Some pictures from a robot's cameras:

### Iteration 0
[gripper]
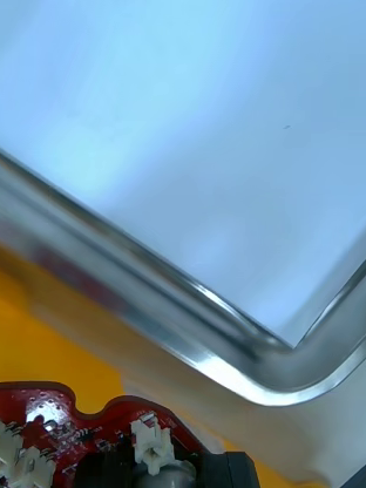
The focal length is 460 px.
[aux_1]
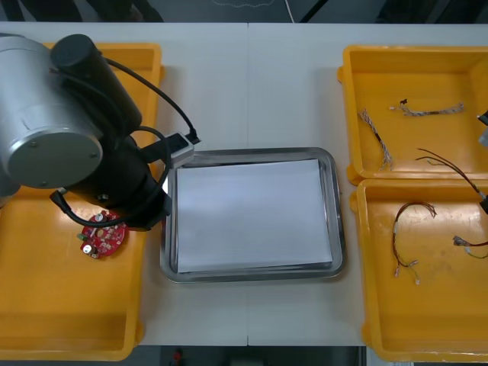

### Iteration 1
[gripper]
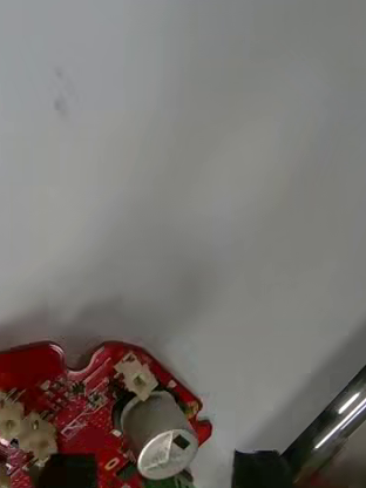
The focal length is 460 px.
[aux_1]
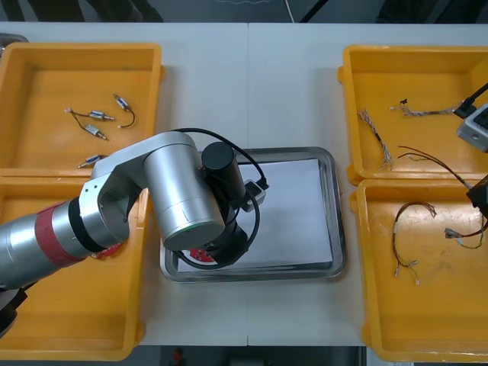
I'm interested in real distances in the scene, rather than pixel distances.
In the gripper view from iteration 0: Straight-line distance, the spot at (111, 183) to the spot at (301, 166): 4 inches.
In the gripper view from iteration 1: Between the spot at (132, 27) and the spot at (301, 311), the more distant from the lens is the spot at (301, 311).
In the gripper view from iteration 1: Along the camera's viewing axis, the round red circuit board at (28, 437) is 4 inches out.
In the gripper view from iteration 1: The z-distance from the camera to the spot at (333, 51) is 4 inches.
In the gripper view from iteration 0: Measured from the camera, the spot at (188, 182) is 8 inches away.
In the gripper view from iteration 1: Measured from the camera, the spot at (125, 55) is 4 inches away.
